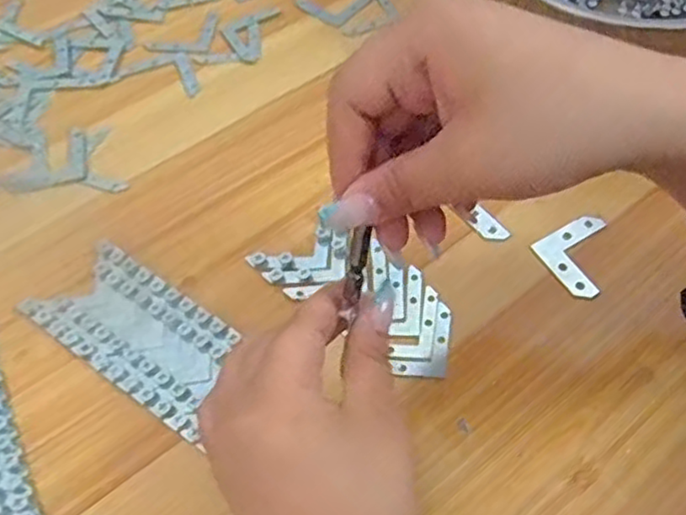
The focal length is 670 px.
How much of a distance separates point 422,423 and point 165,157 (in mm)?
226

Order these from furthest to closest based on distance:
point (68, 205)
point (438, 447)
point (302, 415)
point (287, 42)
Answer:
point (287, 42)
point (68, 205)
point (438, 447)
point (302, 415)

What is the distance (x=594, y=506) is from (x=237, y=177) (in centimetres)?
26.9

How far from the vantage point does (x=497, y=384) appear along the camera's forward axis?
316mm

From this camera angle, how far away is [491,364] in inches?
12.69

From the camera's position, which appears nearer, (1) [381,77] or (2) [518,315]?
(1) [381,77]

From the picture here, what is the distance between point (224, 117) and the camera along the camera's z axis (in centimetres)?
44.1

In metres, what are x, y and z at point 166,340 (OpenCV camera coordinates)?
(-0.082, 0.043, 0.359)

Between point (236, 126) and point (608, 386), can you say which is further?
point (236, 126)

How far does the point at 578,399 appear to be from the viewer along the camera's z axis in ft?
1.000

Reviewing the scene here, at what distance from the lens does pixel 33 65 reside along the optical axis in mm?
496

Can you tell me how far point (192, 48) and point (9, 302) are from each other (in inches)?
7.86

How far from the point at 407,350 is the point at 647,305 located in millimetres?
125

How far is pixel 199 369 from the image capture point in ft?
1.133

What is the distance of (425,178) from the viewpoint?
0.222 m

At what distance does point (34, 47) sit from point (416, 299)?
31.6 cm

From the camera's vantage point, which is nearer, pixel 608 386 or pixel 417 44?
pixel 417 44

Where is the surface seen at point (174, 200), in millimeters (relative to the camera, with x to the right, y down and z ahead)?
(-88, -30, 418)

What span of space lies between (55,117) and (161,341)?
180 mm

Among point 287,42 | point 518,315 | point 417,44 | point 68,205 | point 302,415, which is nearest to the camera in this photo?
point 417,44

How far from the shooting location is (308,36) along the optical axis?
1.567 ft

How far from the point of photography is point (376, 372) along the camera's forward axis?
0.261 meters

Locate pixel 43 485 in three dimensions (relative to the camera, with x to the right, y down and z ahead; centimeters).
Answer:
(-12.6, 10.1, 32.7)
